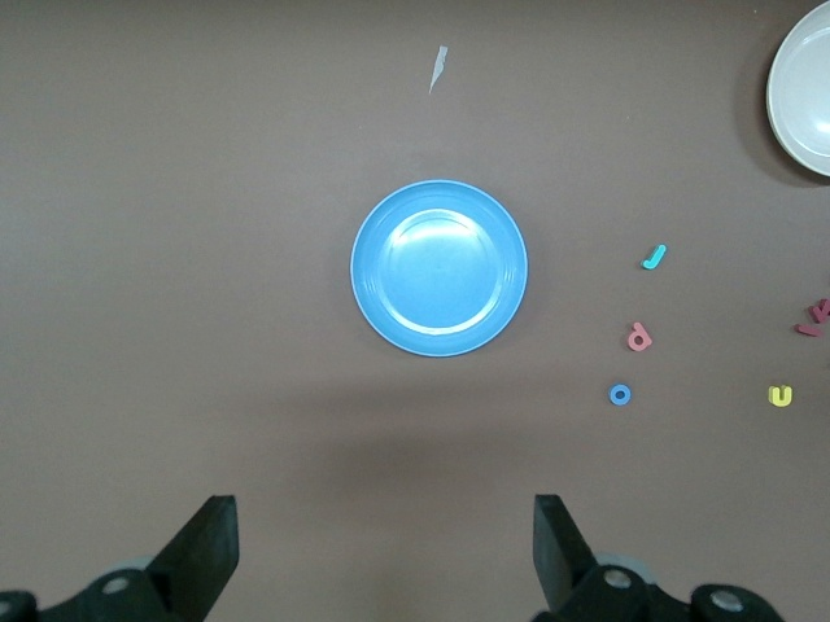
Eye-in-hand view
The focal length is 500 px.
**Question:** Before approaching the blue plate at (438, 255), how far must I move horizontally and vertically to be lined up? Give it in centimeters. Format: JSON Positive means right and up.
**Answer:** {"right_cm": 3.3, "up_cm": 9.5}

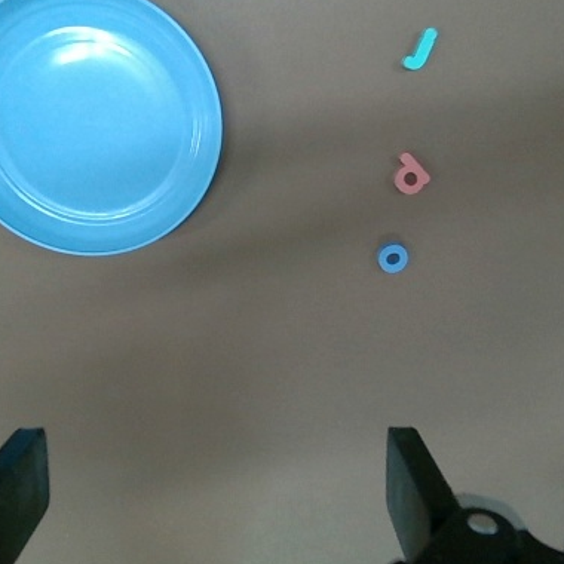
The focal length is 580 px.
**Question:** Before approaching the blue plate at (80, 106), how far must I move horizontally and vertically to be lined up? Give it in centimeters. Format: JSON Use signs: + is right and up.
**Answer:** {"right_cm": -11.9, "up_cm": 12.5}

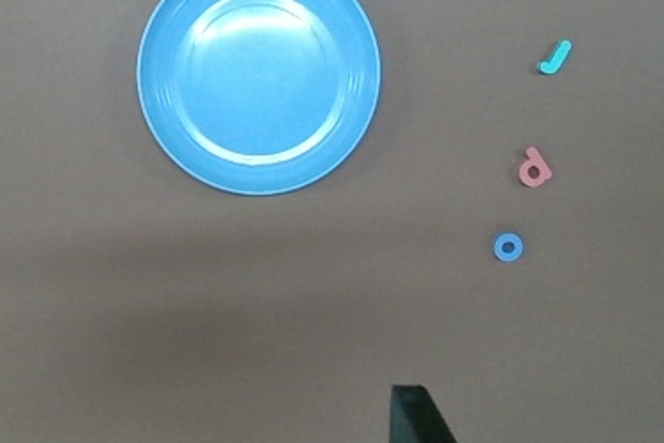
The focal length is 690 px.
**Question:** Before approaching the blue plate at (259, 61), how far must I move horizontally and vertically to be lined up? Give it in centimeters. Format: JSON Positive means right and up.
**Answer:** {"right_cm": 3.3, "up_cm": 9.1}

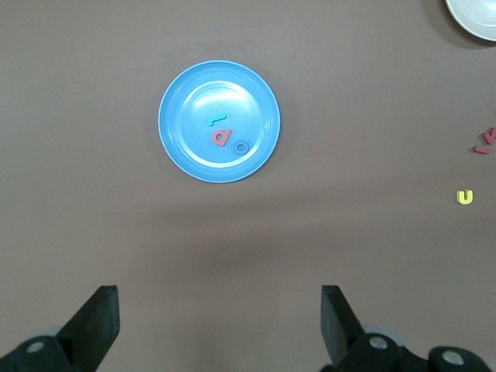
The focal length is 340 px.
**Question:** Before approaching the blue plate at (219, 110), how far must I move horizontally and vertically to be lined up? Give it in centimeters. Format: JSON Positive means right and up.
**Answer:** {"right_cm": -3.0, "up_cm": 11.4}

